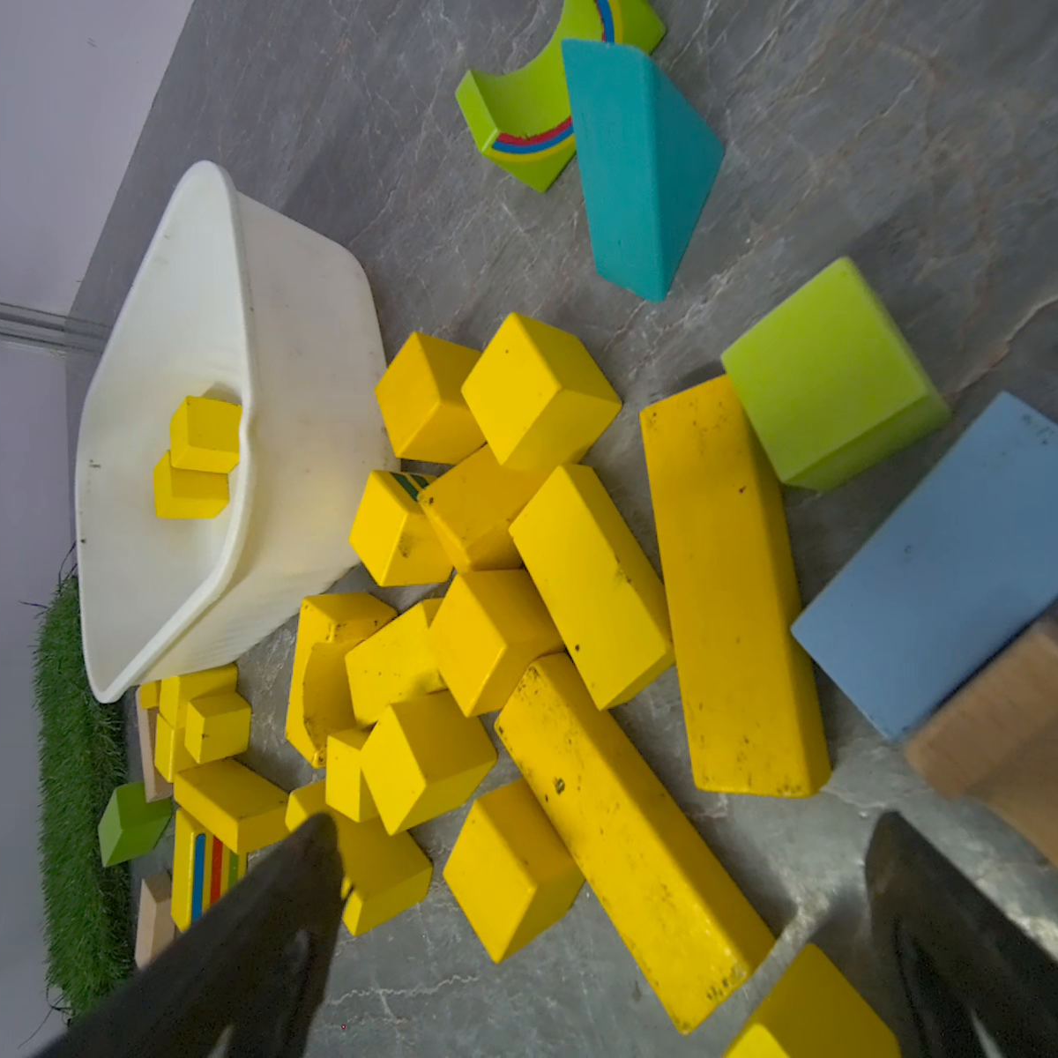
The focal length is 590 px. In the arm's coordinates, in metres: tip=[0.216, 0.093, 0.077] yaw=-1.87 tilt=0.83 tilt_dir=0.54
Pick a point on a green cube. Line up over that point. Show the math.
Green cube: at (825, 372)
Where the gripper would land: (745, 764)
Offset right in the image ≈ 0.023 m
Offset up in the image ≈ 0.077 m
Image right, in the arm's axes = (cos(yaw), sin(yaw)) = (cos(-1.87), sin(-1.87)) = (-0.295, -0.956)
Image up, in the arm's axes = (-sin(yaw), cos(yaw)) = (0.956, -0.295)
Move = offset right × image right + offset up × image up = 0.023 × (-0.295, -0.956) + 0.077 × (0.956, -0.295) = (0.067, -0.045) m
Goal = tip + move = (0.216, 0.093) + (0.067, -0.045) = (0.283, 0.048) m
Distance to move = √(0.067² + (-0.045)²) = 0.081 m
Lined up already (within 0.02 m)? 0.081 ≥ 0.02, so no
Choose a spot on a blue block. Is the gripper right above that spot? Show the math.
Blue block: at (1025, 504)
Where the gripper would land: (745, 764)
Offset right in the image ≈ 0.053 m
Offset up in the image ≈ 0.054 m
Image right, in the arm's axes = (cos(yaw), sin(yaw)) = (cos(-1.87), sin(-1.87)) = (-0.295, -0.956)
Image up, in the arm's axes = (-sin(yaw), cos(yaw)) = (0.956, -0.295)
Move = offset right × image right + offset up × image up = 0.053 × (-0.295, -0.956) + 0.054 × (0.956, -0.295) = (0.036, -0.067) m
Goal = tip + move = (0.216, 0.093) + (0.036, -0.067) = (0.252, 0.026) m
Distance to move = √(0.036² + (-0.067)²) = 0.076 m
Lined up (within 0.02 m)? 0.076 ≥ 0.02, so no
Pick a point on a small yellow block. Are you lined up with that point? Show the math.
Small yellow block: at (602, 589)
Where the gripper would land: (745, 764)
Offset right in the image ≈ -0.042 m
Offset up in the image ≈ 0.035 m
Image right, in the arm's axes = (cos(yaw), sin(yaw)) = (cos(-1.87), sin(-1.87)) = (-0.295, -0.956)
Image up, in the arm's axes = (-sin(yaw), cos(yaw)) = (0.956, -0.295)
Move = offset right × image right + offset up × image up = -0.042 × (-0.295, -0.956) + 0.035 × (0.956, -0.295) = (0.046, 0.030) m
Goal = tip + move = (0.216, 0.093) + (0.046, 0.030) = (0.262, 0.123) m
Distance to move = √(0.046² + 0.030²) = 0.055 m
Lined up (within 0.02 m)? 0.055 ≥ 0.02, so no
